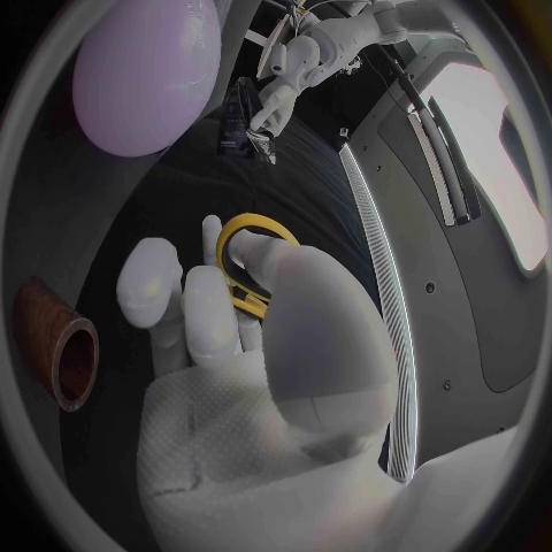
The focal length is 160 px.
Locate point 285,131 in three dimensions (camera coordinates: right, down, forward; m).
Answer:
(0.150, -1.294, 1.453)

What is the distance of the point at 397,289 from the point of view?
1121 mm

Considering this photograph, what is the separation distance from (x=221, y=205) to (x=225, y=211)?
0.036 m

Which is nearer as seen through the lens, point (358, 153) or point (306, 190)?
point (306, 190)

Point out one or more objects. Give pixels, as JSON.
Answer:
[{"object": "balloon", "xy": [144, 75]}, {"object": "cup", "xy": [58, 345]}]

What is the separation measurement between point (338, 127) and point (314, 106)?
504 mm

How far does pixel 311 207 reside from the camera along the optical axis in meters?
1.153

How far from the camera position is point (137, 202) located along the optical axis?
524 millimetres

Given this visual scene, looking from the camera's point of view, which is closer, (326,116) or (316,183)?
(316,183)

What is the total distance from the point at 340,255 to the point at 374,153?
1.579m

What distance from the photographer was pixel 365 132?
1.829 m

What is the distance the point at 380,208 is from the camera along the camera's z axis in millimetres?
1437

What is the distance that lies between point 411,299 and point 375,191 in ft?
3.676

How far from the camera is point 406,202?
1.167 m

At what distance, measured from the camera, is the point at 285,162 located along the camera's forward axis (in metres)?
1.194

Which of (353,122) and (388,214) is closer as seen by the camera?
(388,214)

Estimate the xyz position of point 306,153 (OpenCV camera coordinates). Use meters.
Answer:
(0.378, -1.083, 1.492)

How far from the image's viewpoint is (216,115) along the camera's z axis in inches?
39.09
